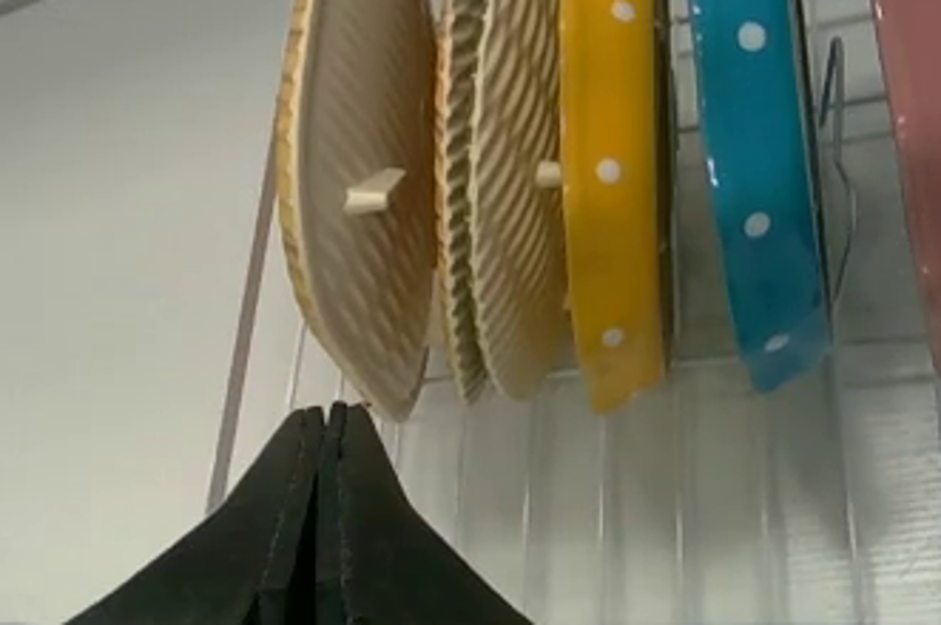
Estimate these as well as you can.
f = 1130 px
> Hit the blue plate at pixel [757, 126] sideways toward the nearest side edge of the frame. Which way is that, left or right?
right
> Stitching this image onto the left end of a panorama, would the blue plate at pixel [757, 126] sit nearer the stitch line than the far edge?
yes
